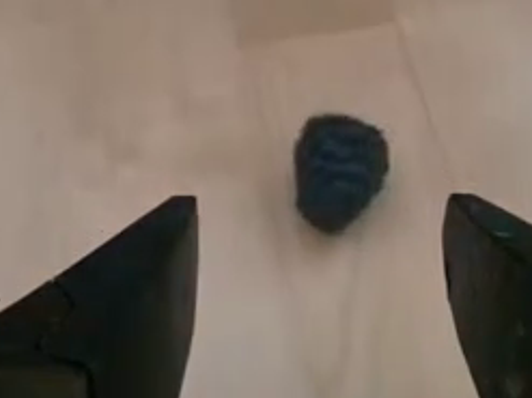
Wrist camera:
Prompt: How wide do my fingers need to spread to hold the small dark bumpy berry located at column 339, row 149?
Response: approx. 2.0 cm

Prompt: From the camera, how far is the small dark bumpy berry located at column 339, row 149?
Response: approx. 15.6 cm

